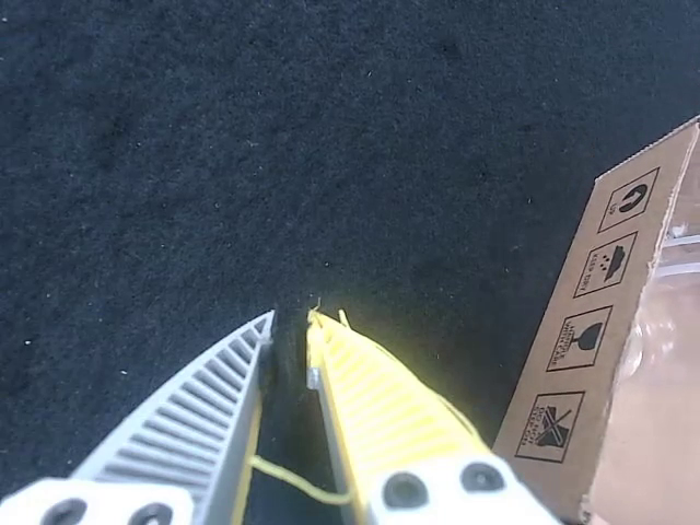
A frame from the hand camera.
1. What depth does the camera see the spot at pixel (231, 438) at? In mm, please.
Roughly 92 mm.
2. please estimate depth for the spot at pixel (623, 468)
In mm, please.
Roughly 187 mm.
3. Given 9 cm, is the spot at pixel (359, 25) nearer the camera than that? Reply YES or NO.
NO.
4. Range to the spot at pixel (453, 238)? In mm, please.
Roughly 198 mm.
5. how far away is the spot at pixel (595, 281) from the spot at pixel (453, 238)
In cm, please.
Roughly 5.2 cm.
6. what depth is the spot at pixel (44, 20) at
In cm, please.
Roughly 18.0 cm.
